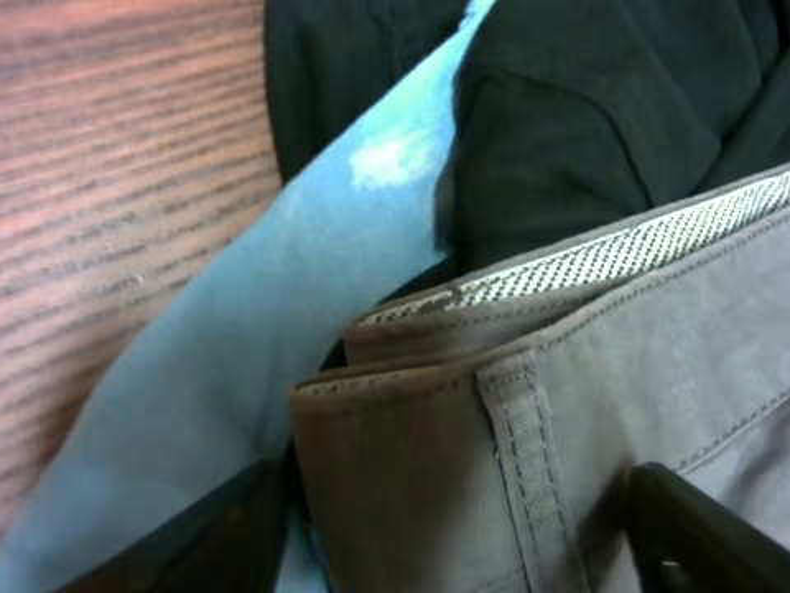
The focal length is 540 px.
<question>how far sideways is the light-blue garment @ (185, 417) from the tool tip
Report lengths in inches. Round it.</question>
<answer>left: 2</answer>
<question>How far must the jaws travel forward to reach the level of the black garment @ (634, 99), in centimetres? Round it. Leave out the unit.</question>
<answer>6</answer>
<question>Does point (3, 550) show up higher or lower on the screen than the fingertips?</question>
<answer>lower</answer>
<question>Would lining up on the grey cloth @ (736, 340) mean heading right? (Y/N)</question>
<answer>Y</answer>
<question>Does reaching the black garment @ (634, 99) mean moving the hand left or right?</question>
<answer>right</answer>
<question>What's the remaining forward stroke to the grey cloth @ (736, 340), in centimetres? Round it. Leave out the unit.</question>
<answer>3</answer>
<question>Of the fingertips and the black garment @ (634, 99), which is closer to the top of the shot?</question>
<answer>the black garment @ (634, 99)</answer>
